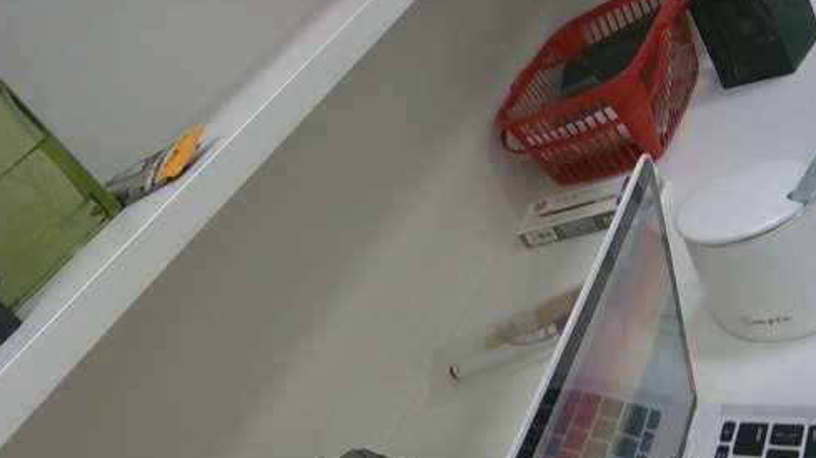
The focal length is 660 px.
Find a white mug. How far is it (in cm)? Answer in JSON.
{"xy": [771, 255], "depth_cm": 40.8}
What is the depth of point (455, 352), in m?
0.675
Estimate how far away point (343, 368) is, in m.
0.617
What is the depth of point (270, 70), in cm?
43.2
